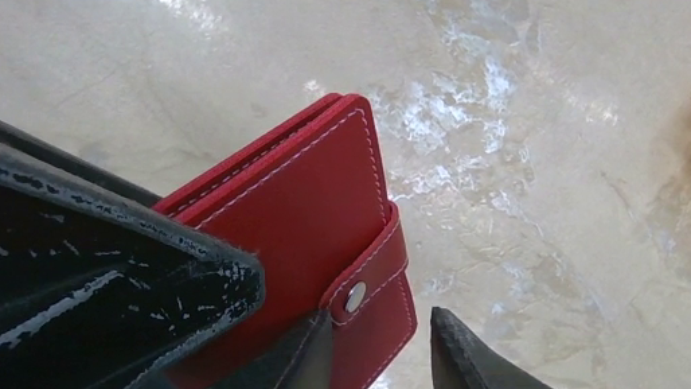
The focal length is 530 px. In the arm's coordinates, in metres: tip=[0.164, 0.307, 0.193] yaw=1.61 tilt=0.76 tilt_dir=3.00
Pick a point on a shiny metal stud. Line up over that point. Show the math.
Shiny metal stud: pixel (354, 299)
Going straight down, the gripper lands at: (373, 312)
Gap right in the image ≈ -0.006 m
Gap up in the image ≈ 0.006 m
Image right, in the arm's axes = (cos(yaw), sin(yaw)) = (cos(1.61), sin(1.61)) = (-0.039, 0.999)
Image up, in the arm's axes = (-sin(yaw), cos(yaw)) = (-0.999, -0.039)
Move = gap right · image right + gap up · image up = -0.006 · (-0.039, 0.999) + 0.006 · (-0.999, -0.039) = (-0.006, -0.006) m
Goal = tip + move = (0.164, 0.307) + (-0.006, -0.006) = (0.158, 0.301) m
Distance to move = √((-0.006)² + (-0.006)²) = 0.008 m
Lined up to begin with (within 0.02 m)? 0.008 < 0.02, so yes
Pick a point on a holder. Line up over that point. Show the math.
Holder: pixel (295, 216)
Going straight down, the gripper lands at: (373, 312)
Gap right in the image ≈ -0.022 m
Gap up in the image ≈ 0.031 m
Image right, in the arm's axes = (cos(yaw), sin(yaw)) = (cos(1.61), sin(1.61)) = (-0.039, 0.999)
Image up, in the arm's axes = (-sin(yaw), cos(yaw)) = (-0.999, -0.039)
Move = gap right · image right + gap up · image up = -0.022 · (-0.039, 0.999) + 0.031 · (-0.999, -0.039) = (-0.030, -0.023) m
Goal = tip + move = (0.164, 0.307) + (-0.030, -0.023) = (0.134, 0.284) m
Distance to move = √((-0.030)² + (-0.023)²) = 0.038 m
Lined up to begin with (within 0.02 m)? 0.038 ≥ 0.02, so no
